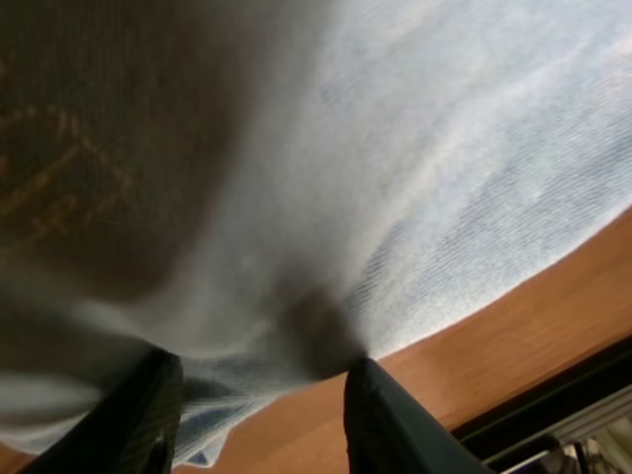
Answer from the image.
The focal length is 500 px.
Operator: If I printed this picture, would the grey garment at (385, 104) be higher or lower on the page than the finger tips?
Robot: Higher
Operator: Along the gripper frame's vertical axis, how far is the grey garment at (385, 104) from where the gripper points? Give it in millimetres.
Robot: Up 51 millimetres
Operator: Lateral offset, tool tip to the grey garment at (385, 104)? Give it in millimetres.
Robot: Right 20 millimetres
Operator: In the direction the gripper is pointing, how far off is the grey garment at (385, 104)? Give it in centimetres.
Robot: Approx. 1.0 centimetres
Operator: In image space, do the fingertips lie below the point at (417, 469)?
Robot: No
